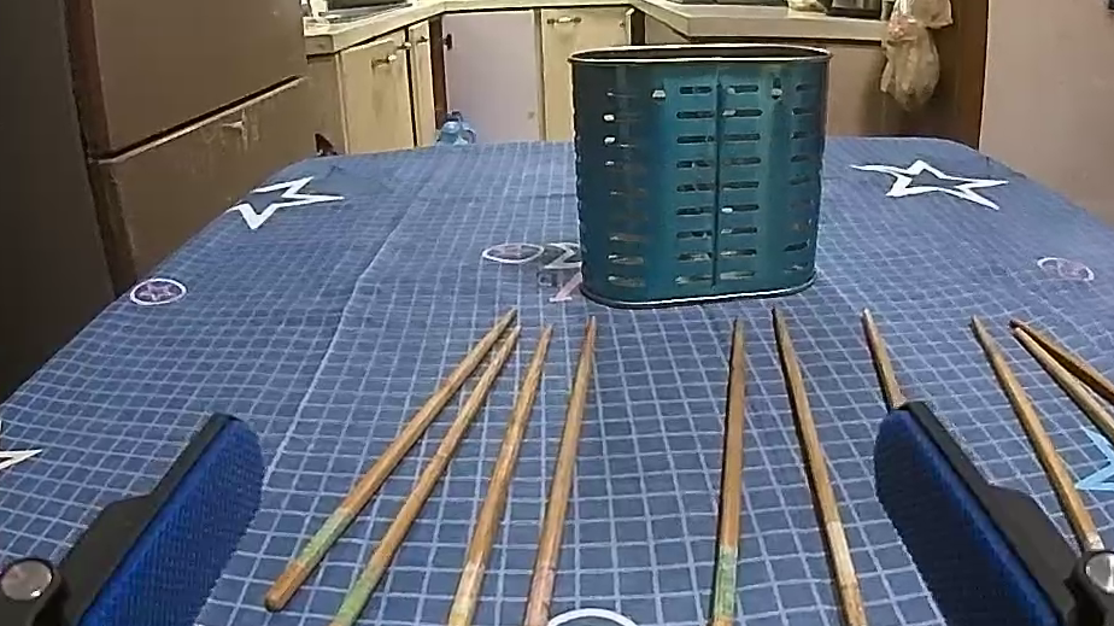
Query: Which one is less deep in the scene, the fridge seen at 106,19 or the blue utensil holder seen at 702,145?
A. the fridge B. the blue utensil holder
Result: B.
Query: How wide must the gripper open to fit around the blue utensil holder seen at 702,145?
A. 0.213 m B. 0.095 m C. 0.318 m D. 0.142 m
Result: D.
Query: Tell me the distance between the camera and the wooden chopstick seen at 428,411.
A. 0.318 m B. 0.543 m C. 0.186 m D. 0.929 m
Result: A.
